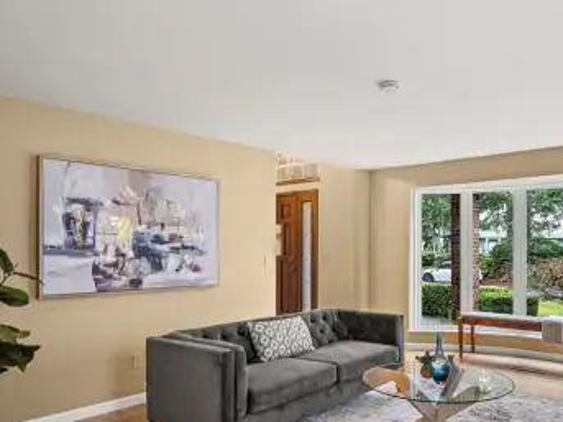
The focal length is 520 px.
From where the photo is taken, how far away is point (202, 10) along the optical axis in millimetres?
2534

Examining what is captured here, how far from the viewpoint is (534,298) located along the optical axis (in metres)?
5.71

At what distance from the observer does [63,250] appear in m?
4.08

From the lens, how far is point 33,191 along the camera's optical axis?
13.2 feet

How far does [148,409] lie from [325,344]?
5.59ft

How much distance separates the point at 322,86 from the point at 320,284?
4.17 meters

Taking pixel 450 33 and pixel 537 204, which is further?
pixel 537 204

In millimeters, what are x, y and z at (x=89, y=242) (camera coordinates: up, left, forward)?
(-258, 1467, 4212)

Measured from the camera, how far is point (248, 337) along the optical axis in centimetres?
403

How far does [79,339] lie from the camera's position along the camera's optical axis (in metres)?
4.14

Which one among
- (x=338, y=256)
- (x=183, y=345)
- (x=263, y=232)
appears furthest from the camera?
(x=338, y=256)

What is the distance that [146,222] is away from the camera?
179 inches

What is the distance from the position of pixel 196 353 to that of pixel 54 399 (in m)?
1.52

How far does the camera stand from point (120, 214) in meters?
4.38

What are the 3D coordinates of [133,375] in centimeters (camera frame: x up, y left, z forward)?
(-140, 123, 444)

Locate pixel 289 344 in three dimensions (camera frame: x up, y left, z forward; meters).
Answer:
(-1.06, -0.07, 4.06)

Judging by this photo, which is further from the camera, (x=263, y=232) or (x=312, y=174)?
(x=312, y=174)

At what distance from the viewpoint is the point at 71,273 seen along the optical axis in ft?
13.5

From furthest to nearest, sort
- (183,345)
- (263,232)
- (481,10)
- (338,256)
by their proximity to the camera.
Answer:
1. (338,256)
2. (263,232)
3. (183,345)
4. (481,10)

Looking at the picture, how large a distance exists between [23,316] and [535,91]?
12.8 feet

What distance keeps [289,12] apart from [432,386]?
2.29 m

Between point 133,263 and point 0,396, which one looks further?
point 133,263

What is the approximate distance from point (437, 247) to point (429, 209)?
1.69 feet
